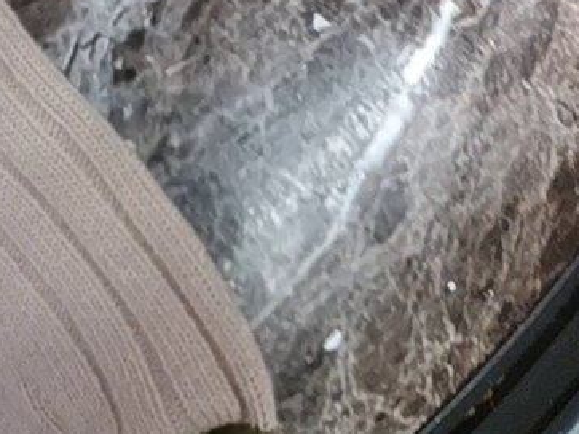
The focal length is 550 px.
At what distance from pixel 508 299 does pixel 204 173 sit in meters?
0.090

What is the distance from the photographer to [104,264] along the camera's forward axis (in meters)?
0.093

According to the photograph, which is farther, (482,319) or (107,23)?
(482,319)

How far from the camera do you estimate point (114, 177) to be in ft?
0.305

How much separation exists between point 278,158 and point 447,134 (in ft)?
0.139

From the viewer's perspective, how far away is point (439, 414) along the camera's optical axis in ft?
0.468

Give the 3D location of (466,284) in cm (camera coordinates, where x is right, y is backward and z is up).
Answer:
(4.6, -13.6, -1.7)

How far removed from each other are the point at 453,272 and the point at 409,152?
3.4cm

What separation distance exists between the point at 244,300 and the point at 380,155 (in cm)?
4.4

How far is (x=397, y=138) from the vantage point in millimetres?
121

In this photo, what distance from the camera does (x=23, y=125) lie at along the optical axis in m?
0.088

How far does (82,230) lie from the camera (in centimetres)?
9.2

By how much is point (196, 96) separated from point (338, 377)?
73mm

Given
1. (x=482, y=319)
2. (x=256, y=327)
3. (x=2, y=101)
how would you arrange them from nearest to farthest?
(x=2, y=101) → (x=256, y=327) → (x=482, y=319)

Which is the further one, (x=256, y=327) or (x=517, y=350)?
(x=517, y=350)

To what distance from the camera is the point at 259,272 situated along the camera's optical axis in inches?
4.56

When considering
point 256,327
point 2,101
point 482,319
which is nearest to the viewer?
point 2,101

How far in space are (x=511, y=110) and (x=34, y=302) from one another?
118 millimetres

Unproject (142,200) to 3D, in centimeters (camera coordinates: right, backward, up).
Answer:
(-2.6, -9.4, 0.3)

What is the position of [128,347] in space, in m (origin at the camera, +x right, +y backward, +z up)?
(-0.029, -0.093, -0.023)

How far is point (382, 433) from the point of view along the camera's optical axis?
0.449ft

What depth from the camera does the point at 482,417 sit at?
0.151m

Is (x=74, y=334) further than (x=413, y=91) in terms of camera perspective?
No
